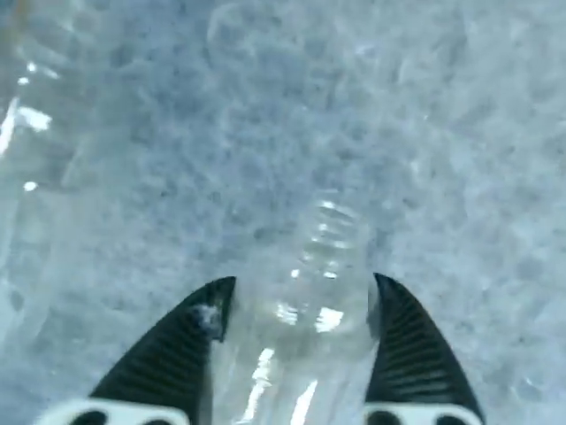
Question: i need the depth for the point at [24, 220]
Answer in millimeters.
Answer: 126 millimeters.

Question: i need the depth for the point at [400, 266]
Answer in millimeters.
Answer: 122 millimeters.

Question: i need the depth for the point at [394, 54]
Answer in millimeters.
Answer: 94 millimeters.

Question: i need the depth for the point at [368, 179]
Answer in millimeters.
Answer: 109 millimeters.

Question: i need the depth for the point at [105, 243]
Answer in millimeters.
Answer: 127 millimeters.

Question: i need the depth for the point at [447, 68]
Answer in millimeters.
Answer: 94 millimeters.

